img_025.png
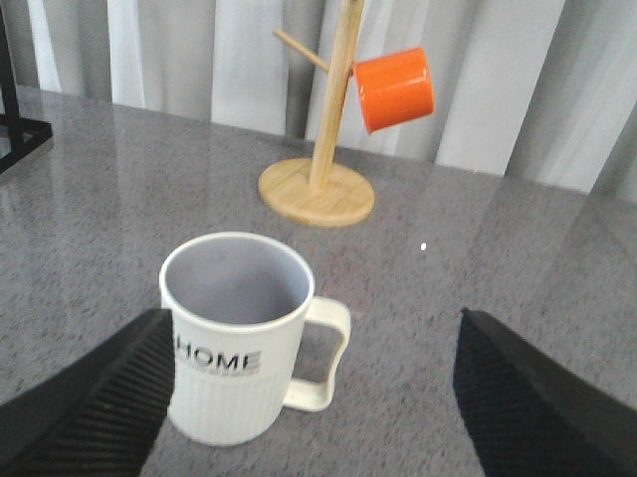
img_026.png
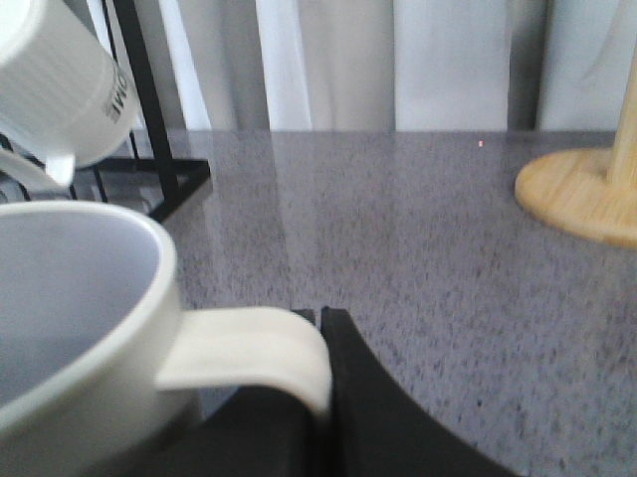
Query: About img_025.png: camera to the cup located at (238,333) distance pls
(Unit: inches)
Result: 9.3 inches
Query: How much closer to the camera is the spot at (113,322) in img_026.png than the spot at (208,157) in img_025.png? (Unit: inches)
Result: 18.8 inches
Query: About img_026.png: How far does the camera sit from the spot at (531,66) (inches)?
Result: 18.1 inches
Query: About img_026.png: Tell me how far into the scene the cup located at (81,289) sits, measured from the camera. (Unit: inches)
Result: 4.2 inches
